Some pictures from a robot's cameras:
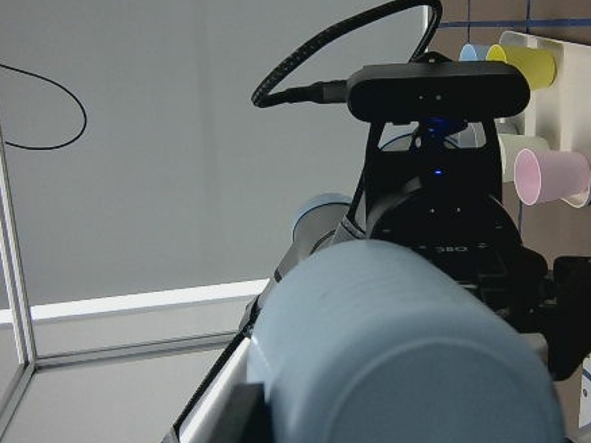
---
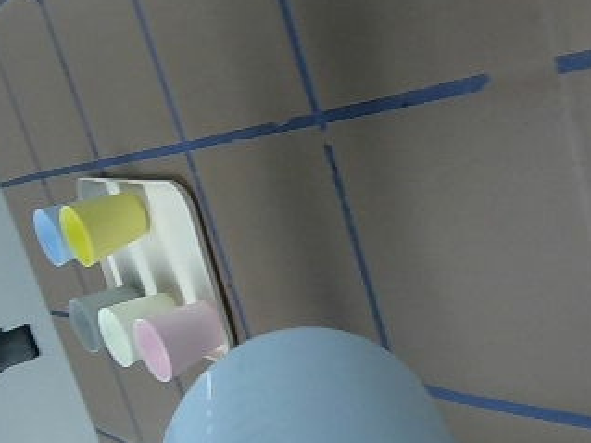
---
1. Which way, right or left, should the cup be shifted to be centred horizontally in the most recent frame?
right
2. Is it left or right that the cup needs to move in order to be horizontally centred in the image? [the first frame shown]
left
